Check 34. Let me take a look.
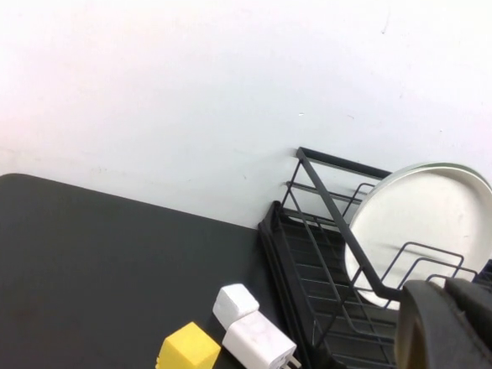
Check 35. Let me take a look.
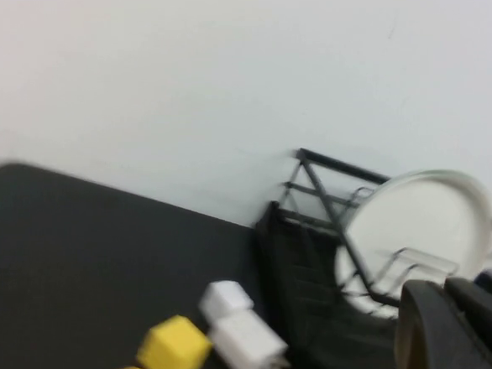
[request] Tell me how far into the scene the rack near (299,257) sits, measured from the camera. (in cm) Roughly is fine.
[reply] 68
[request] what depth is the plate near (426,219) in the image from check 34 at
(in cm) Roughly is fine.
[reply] 66
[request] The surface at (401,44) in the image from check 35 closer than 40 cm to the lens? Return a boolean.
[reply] false
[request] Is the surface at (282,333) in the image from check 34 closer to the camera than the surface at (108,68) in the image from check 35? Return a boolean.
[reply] true
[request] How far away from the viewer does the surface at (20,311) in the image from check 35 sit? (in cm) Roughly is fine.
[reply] 43
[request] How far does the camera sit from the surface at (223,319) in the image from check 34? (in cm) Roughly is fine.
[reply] 51
